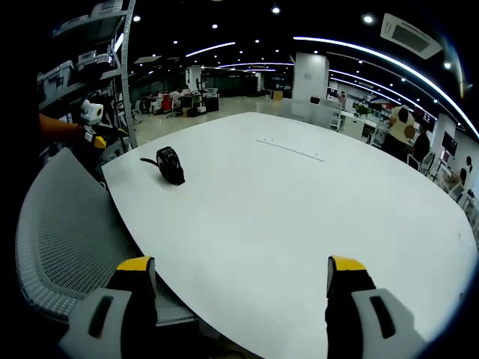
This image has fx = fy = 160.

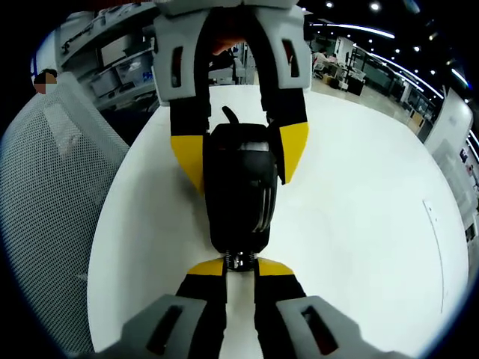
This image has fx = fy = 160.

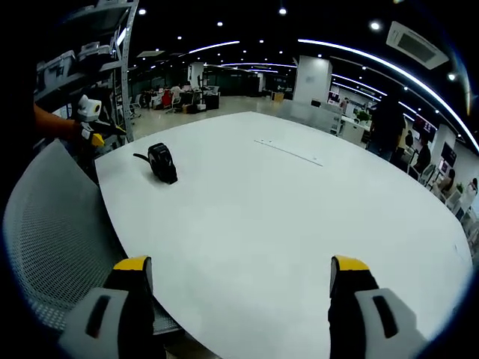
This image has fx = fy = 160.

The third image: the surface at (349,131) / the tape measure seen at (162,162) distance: 3.2 m
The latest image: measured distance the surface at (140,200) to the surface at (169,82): 6.8 m
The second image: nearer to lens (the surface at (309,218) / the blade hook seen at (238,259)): the blade hook seen at (238,259)
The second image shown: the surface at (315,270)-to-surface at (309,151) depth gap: 0.1 m
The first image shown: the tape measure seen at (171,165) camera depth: 0.4 m
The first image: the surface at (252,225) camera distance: 0.3 m
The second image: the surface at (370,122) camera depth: 0.3 m
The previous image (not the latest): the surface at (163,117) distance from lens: 0.3 m
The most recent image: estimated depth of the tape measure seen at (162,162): 0.3 m
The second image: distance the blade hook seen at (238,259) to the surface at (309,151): 0.2 m
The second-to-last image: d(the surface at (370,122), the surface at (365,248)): 0.4 m
